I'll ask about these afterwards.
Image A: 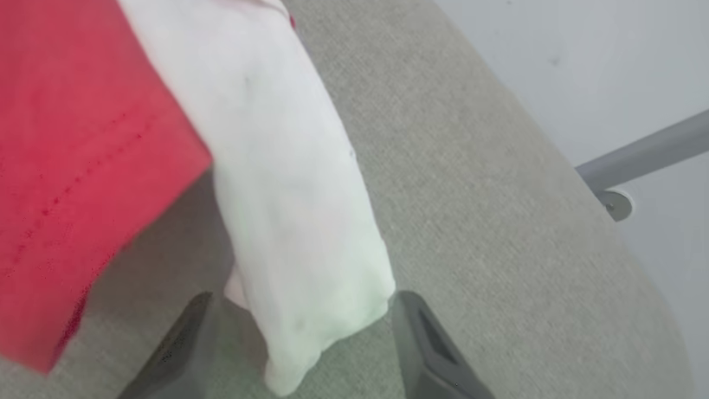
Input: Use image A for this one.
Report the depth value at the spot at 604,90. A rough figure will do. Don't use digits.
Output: forty-three centimetres
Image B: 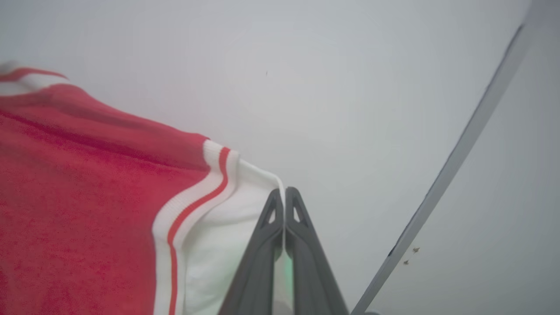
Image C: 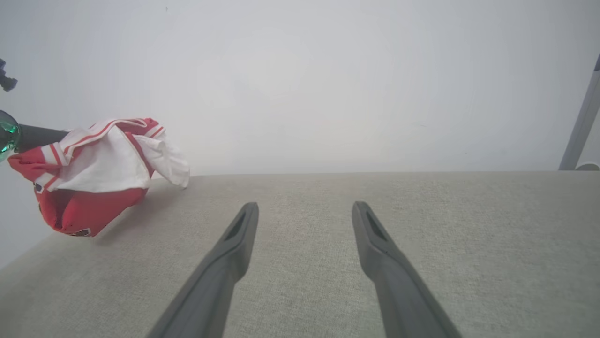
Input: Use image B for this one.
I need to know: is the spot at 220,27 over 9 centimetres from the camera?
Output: yes
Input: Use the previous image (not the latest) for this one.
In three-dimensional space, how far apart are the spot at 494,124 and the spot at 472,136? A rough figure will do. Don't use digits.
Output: three centimetres
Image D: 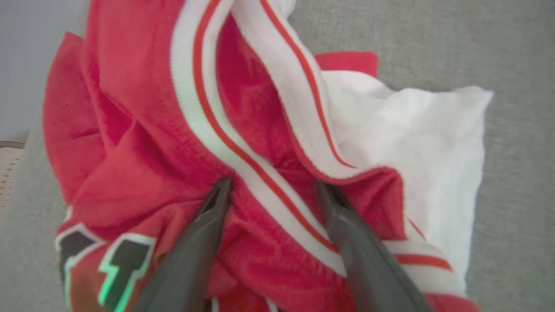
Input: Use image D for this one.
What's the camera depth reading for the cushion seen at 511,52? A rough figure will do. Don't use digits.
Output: fourteen centimetres
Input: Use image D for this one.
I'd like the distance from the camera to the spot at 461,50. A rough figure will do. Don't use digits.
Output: fourteen centimetres
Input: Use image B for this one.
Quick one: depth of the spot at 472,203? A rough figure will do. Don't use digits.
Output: thirty centimetres
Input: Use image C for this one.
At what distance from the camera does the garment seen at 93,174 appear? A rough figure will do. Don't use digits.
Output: thirty centimetres
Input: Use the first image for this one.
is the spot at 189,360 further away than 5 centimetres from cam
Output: yes
